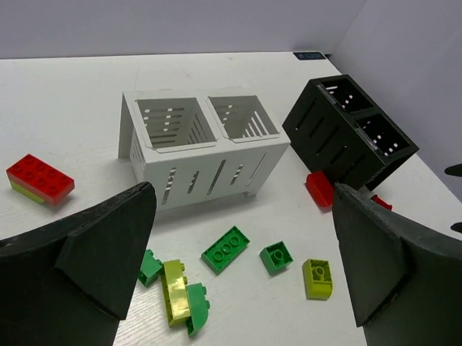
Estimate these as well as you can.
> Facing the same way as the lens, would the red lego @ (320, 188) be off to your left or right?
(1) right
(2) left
1
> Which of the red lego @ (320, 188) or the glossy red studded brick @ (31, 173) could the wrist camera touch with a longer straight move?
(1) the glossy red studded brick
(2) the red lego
2
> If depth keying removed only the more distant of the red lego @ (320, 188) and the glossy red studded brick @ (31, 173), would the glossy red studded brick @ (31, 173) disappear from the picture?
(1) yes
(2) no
2
